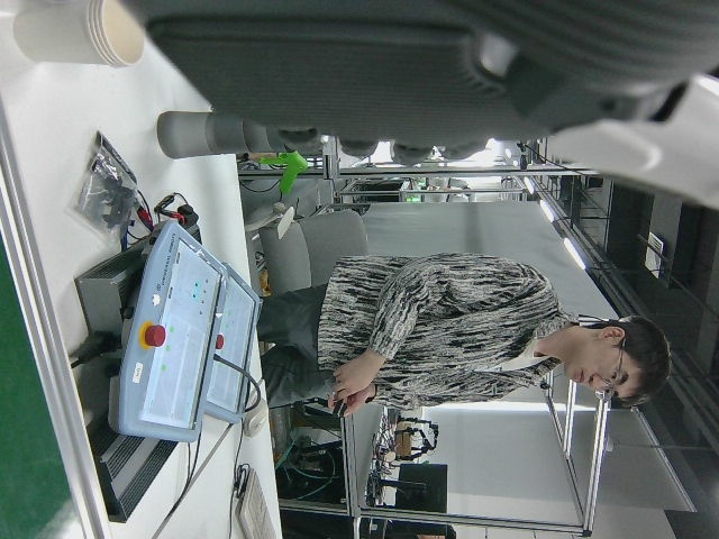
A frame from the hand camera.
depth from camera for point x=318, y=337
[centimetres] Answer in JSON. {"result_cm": 159.0}
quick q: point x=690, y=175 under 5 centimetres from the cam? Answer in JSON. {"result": false}
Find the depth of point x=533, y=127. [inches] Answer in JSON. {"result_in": 3.9}
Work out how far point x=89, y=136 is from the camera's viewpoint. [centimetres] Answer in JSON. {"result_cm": 73.5}
